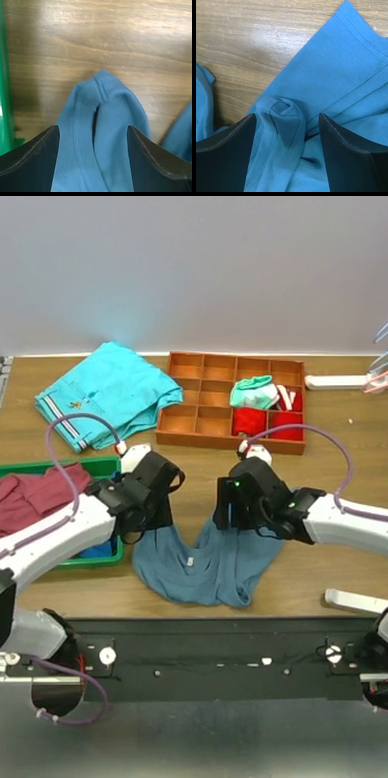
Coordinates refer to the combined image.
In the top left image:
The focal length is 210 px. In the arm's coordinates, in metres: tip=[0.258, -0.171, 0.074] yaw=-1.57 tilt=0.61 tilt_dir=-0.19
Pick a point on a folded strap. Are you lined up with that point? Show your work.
Folded strap: pixel (105, 129)
Where the gripper would land if lowered straight down: (88, 113)
Offset right in the image ≈ 0.015 m
Offset up in the image ≈ -0.016 m
Image right, in the arm's axes = (cos(yaw), sin(yaw)) = (cos(-1.57), sin(-1.57)) = (0.001, -1.000)
Image up, in the arm's axes = (-sin(yaw), cos(yaw)) = (1.000, 0.001)
Move = offset right × image right + offset up × image up = 0.015 × (0.001, -1.000) + (-0.016) × (1.000, 0.001) = (-0.016, -0.015) m
New position = tip + move = (0.258, -0.171) + (-0.016, -0.015) = (0.242, -0.186) m
Distance to move = √((-0.016)² + (-0.015)²) = 0.022 m
Lined up (within 0.02 m)? 0.022 ≥ 0.02, so no
